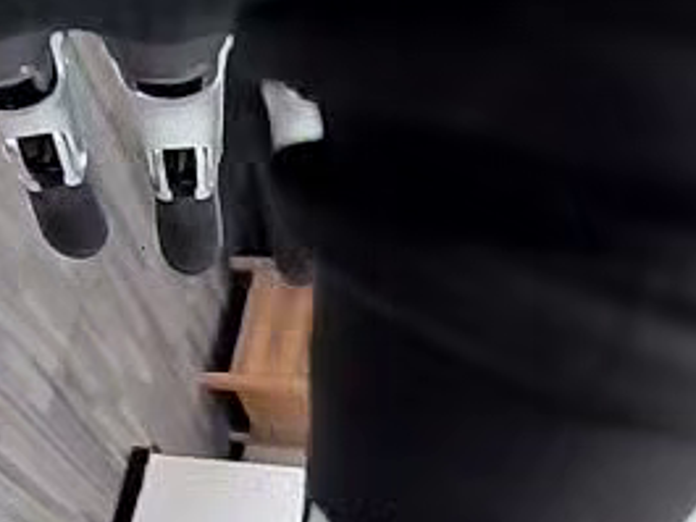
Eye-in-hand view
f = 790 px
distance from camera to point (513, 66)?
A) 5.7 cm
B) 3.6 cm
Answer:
A
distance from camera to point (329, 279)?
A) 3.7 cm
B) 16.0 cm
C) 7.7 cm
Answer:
C
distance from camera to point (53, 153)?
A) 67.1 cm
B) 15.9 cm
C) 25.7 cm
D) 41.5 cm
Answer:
B
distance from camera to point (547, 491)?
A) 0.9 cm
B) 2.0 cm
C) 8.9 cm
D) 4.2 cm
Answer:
C
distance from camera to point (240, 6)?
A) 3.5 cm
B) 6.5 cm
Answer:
B
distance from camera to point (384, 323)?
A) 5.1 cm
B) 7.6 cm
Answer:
B
